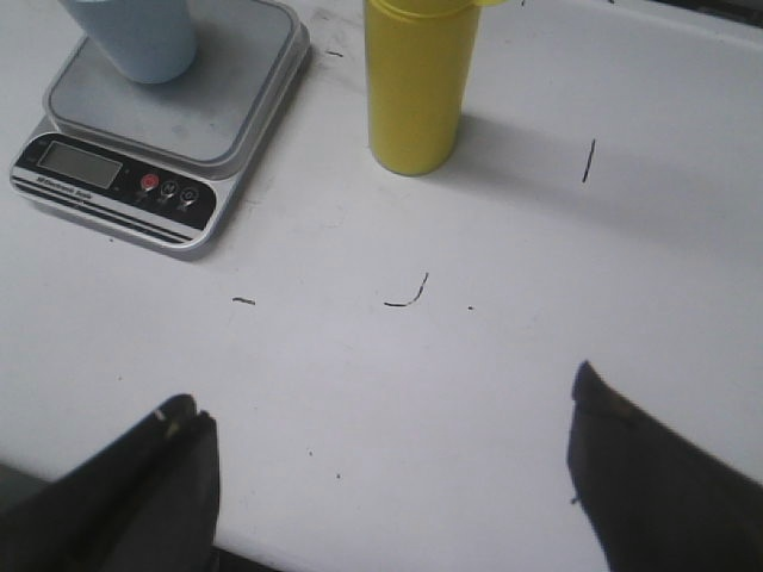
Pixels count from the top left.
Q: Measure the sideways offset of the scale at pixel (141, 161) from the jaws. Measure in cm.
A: Left 16.4cm.
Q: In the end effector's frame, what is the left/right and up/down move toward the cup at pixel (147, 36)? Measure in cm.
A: Left 14.3cm, up 7.9cm.
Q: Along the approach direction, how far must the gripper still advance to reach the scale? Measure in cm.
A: Roughly 29.9cm.
